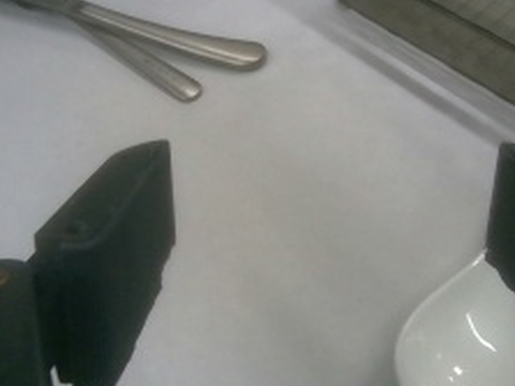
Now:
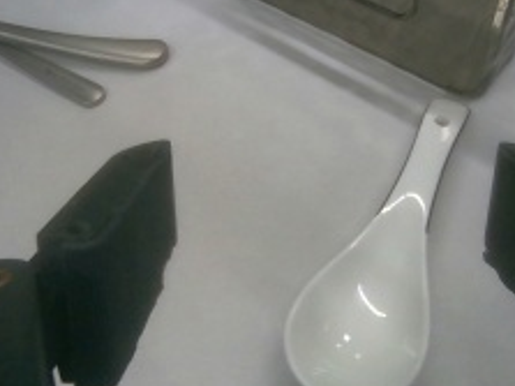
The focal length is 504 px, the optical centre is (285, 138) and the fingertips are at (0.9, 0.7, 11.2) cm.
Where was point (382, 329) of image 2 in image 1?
[494, 366]
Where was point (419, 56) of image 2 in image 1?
out of view
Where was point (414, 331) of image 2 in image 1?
out of view
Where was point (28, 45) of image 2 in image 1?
[127, 33]
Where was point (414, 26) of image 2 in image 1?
out of view
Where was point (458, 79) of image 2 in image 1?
out of view
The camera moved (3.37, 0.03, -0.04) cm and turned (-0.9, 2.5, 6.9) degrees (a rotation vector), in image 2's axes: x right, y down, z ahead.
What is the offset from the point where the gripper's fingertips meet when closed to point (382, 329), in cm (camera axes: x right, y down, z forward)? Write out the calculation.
In image 1: (494, 366)
Lens distortion: small
With the camera's turn undone = (494, 366) rotated by (0.9, -2.5, -6.9) degrees = (492, 328)
Shift in x = 492 - 382 = 110 px
Pixels from centre = 492 - 285 = 207 px
Depth = (focal length × move right - pixels from centre × move ahead) / shift = (504 × 3.37 - 207 × (-0.04)) / 110 = (1698.48 - (-8.28)) / 110 = 1706.76 / 110 = 15.5 cm
Right of the camera = (x - centre x) × depth / focal length = (382 - 285) × 15.5 / 504 = 3.0 cm
Down from the camera = (y - centre y) × depth / focal length = (329 - 138) × 15.5 / 504 = 5.9 cm
From the fingertips = (right, down, depth) - fingertips = (3.0, 5.9, 15.5) - (0.9, 0.7, 11.2) = (2.1, 5.2, 4.3) cm
Between the fingers? no
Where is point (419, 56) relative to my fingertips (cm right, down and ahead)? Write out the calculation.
In image 1: out of view, so can't triangulate
Depth by eye ≈ 21.9 cm
Right of the camera = (x - centre x) × depth / focal length = (419 - 285) × 21.9 / 504 = 5.8 cm
Down from the camera = (y - centre y) × depth / focal length = (56 - 138) × 21.9 / 504 = -3.6 cm
From the fingertips = (right, down, depth) - fingertips = (5.8, -3.6, 21.9) - (0.9, 0.7, 11.2) = (4.9, -4.3, 10.7) cm
Between the fingers? no
